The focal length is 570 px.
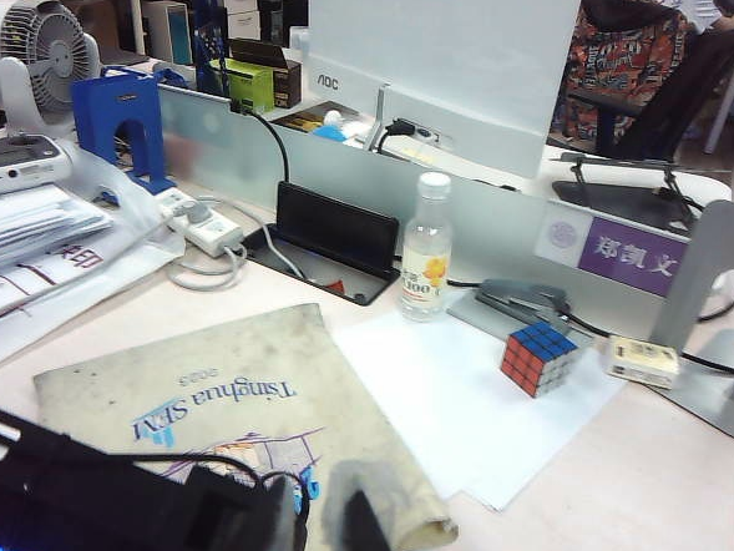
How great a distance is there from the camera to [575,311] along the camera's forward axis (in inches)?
31.47

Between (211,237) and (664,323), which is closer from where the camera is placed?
(664,323)

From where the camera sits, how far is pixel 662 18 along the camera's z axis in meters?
2.71

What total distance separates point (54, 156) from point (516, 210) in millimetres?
708

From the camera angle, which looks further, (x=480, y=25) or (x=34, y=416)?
(x=480, y=25)

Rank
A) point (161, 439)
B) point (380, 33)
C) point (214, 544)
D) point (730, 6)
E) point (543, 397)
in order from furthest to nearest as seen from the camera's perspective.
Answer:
point (730, 6) → point (380, 33) → point (543, 397) → point (161, 439) → point (214, 544)

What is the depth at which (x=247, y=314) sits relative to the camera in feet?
2.55

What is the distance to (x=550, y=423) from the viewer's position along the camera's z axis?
25.37 inches

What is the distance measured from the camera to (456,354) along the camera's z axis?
2.414ft

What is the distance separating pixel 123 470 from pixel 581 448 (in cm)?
50.5

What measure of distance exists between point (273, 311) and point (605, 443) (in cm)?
42.8

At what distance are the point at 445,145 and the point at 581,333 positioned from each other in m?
0.38

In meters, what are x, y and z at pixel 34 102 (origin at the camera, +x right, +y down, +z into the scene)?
(-0.592, -0.307, 1.010)

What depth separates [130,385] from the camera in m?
0.63

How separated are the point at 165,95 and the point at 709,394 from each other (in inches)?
39.31

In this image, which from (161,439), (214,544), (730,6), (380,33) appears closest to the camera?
(214,544)

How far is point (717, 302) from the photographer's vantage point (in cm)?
85.9

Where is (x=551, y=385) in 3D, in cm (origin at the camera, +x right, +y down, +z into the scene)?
(22.2, 13.2, 68.4)

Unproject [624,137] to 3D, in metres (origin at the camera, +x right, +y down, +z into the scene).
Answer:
(0.746, -0.398, 1.635)

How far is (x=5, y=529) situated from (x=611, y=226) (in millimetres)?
681

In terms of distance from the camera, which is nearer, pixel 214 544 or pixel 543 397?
pixel 214 544

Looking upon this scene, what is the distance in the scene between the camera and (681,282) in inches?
27.12

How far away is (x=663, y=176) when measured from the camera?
1.07m
